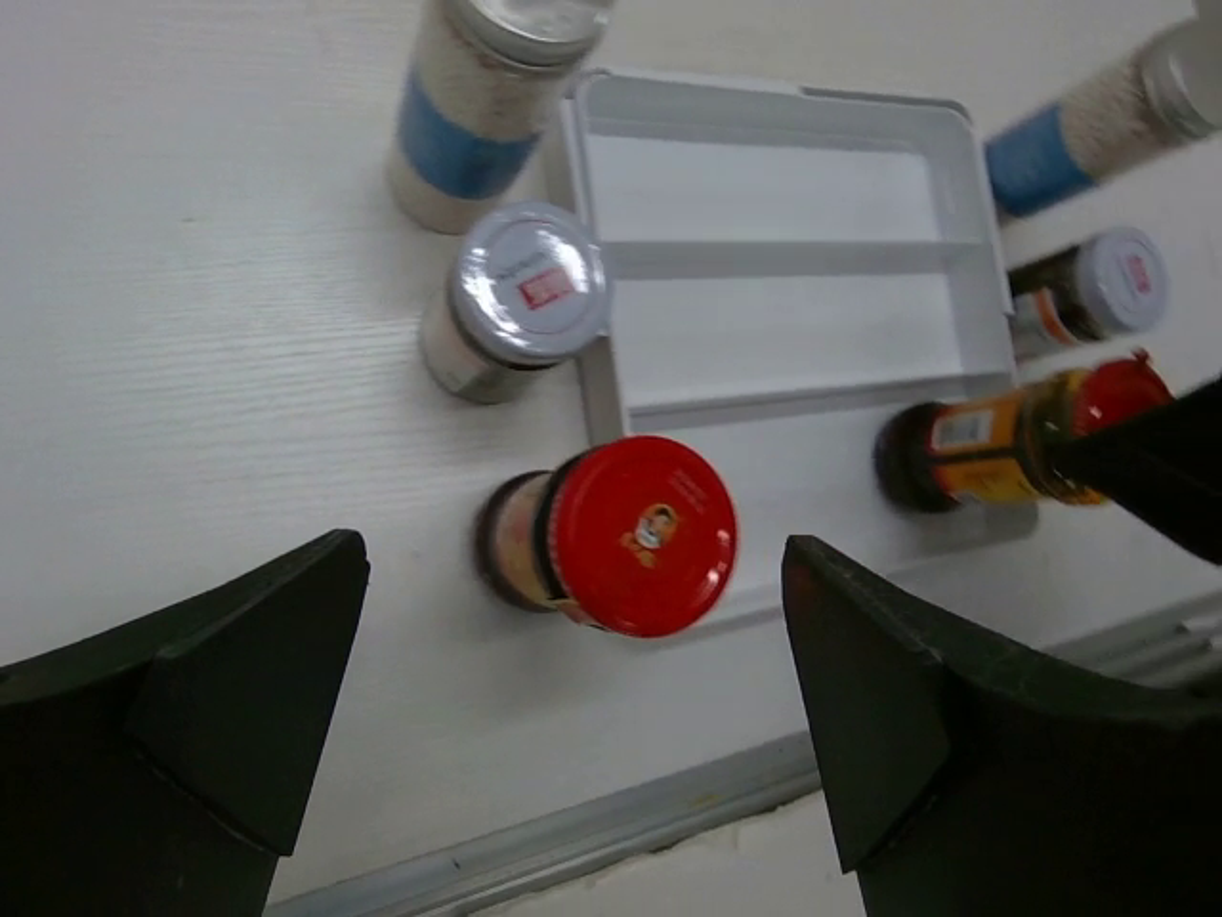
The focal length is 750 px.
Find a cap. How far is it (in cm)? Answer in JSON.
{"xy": [642, 516], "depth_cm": 24.1}
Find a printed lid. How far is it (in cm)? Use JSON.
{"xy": [1121, 272], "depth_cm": 40.8}
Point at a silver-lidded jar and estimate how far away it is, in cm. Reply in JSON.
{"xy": [493, 62], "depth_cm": 24.0}
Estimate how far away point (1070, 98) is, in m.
0.407
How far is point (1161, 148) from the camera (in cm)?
38.1
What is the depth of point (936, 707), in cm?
8.0
